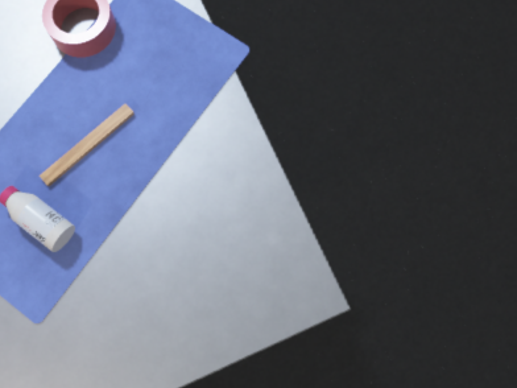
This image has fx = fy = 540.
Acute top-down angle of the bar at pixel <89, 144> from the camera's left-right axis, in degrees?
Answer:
44 deg
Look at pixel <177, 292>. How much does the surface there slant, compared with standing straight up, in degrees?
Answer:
90 deg
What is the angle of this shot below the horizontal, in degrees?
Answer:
78 deg
